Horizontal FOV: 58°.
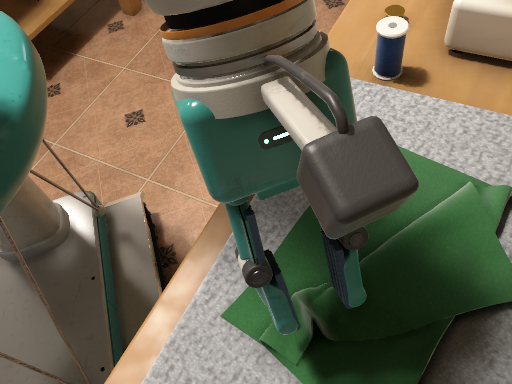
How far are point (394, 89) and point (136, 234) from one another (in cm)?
85.8

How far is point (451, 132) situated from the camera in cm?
38.6

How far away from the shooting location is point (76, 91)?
5.663 feet

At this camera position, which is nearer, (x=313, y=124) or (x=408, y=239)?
(x=313, y=124)

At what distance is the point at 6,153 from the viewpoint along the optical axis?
543 millimetres

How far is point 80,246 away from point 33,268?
0.113m

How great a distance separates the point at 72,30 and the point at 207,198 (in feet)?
3.687

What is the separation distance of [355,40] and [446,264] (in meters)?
0.276

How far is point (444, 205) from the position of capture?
1.088 ft

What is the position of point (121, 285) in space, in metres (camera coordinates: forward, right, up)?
(1.067, -0.312, -0.217)

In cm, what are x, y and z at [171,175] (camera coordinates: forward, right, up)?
(143.2, -26.3, 5.1)

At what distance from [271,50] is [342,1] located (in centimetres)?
181.7

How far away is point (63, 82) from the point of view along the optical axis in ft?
5.799

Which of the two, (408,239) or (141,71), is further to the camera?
(141,71)

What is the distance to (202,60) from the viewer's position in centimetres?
16.9

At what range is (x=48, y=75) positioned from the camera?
71.07 inches

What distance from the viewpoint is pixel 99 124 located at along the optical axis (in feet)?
5.273

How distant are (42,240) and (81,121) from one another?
69.8cm

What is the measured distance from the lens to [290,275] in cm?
33.2

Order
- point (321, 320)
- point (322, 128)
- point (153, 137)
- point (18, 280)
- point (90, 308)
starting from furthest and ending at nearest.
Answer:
point (153, 137) → point (18, 280) → point (90, 308) → point (321, 320) → point (322, 128)

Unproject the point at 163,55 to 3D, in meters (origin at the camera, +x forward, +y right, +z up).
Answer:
(1.775, -0.357, 0.527)

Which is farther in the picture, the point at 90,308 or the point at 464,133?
the point at 90,308

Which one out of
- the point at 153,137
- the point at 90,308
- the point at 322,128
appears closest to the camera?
the point at 322,128
